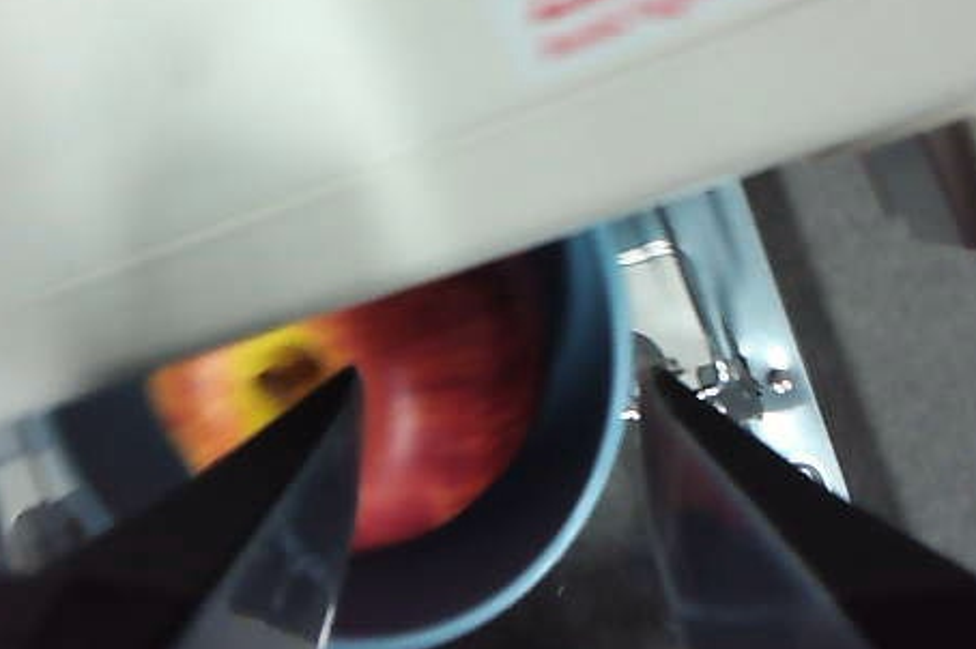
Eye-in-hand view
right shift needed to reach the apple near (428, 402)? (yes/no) no
